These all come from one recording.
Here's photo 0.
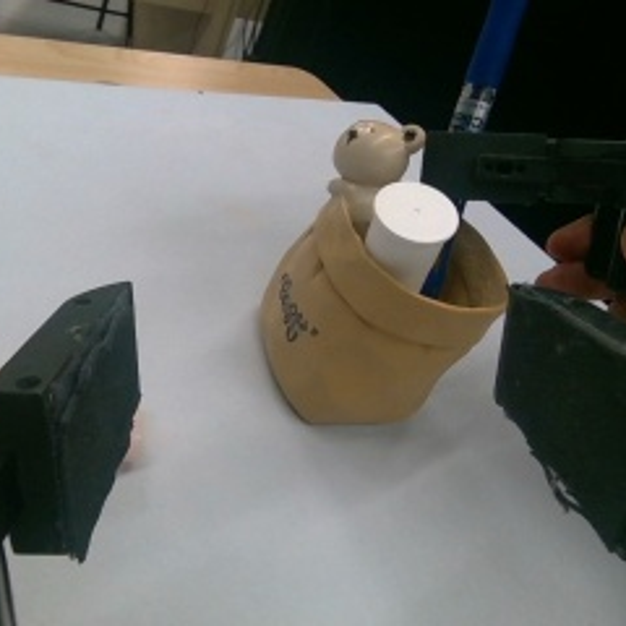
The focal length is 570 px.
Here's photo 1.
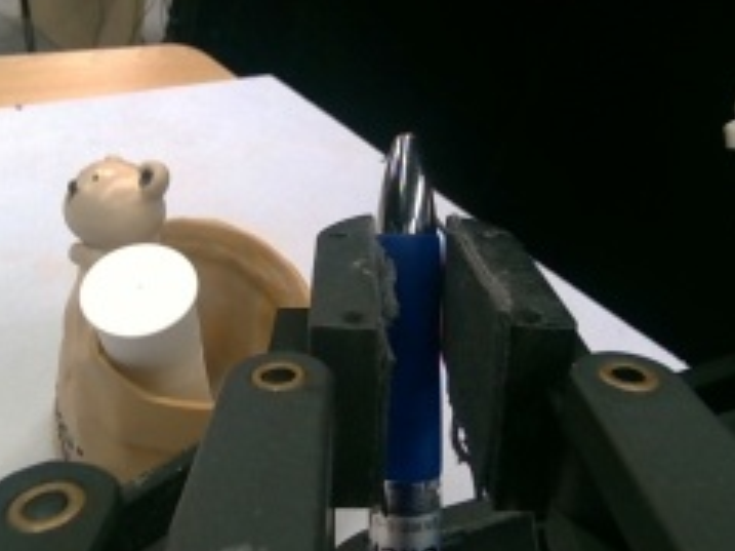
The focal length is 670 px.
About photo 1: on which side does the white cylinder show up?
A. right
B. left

B

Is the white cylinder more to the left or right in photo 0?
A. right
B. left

A

